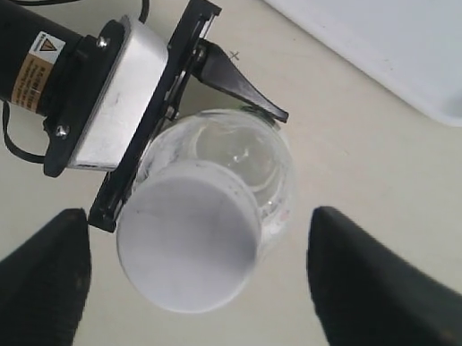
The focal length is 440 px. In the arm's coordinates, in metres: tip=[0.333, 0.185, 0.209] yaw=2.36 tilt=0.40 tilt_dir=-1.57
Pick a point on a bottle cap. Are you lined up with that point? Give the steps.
Bottle cap: at (187, 247)
Spot straight below the gripper: (201, 241)
Error right in the image ≈ -0.003 m
Error up in the image ≈ -0.001 m
Image right, in the arm's axes = (cos(yaw), sin(yaw)) = (cos(2.36), sin(2.36)) = (-0.710, 0.704)
Image up, in the arm's axes = (-sin(yaw), cos(yaw)) = (-0.704, -0.710)
Move = error right * image right + error up * image up = -0.003 * (-0.710, 0.704) + (-0.001) * (-0.704, -0.710) = (0.003, -0.001) m
Target = tip + move = (0.333, 0.185) + (0.003, -0.001) = (0.336, 0.184) m
Distance to move = sqrt(0.003^2 + (-0.001)^2) = 0.003 m
Lined up (within 0.02 m)? 0.003 < 0.02, so yes
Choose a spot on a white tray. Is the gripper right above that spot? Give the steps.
White tray: at (377, 10)
Spot straight below the gripper: (201, 241)
Error right in the image ≈ 0.067 m
Error up in the image ≈ 0.099 m
Image right, in the arm's axes = (cos(yaw), sin(yaw)) = (cos(2.36), sin(2.36)) = (-0.710, 0.704)
Image up, in the arm's axes = (-sin(yaw), cos(yaw)) = (-0.704, -0.710)
Move = error right * image right + error up * image up = 0.067 * (-0.710, 0.704) + 0.099 * (-0.704, -0.710) = (-0.117, -0.023) m
Target = tip + move = (0.333, 0.185) + (-0.117, -0.023) = (0.216, 0.162) m
Distance to move = sqrt((-0.117)^2 + (-0.023)^2) = 0.119 m
Lined up (within 0.02 m)? 0.119 >= 0.02, so no
